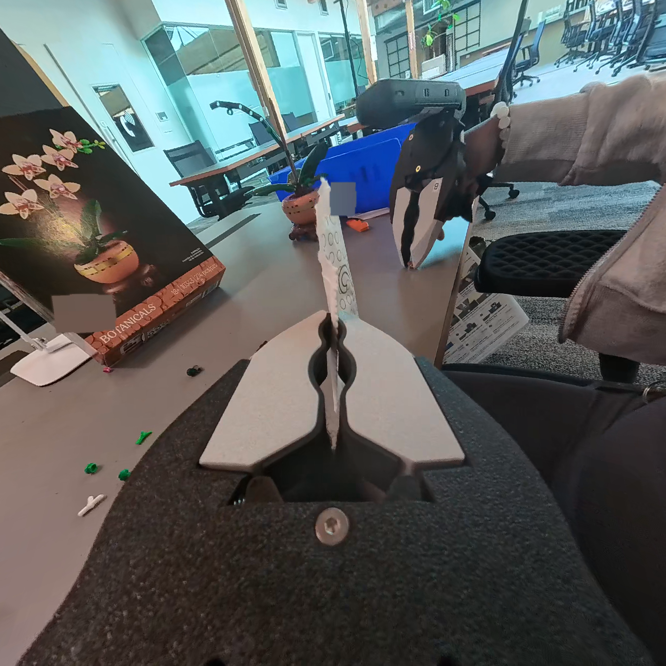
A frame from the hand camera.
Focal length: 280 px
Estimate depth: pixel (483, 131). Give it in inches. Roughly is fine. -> 12
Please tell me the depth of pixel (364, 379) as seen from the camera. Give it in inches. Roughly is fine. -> 3
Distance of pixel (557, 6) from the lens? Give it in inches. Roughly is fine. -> 186
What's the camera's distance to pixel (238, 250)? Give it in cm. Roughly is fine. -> 59
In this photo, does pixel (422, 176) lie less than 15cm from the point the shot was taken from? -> no
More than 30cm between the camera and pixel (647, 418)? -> no
